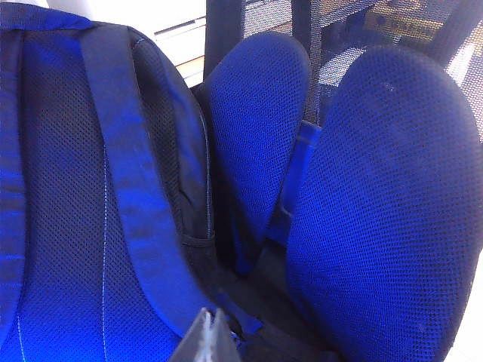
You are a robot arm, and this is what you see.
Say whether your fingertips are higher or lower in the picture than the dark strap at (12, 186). Lower.
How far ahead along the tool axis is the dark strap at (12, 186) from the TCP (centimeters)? 25.8 cm.
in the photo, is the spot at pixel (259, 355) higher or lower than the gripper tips Lower.
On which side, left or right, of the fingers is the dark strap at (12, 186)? Left.
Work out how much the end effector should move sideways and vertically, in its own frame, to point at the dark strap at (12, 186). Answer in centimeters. Left: 25.8 cm / down: 12.6 cm.
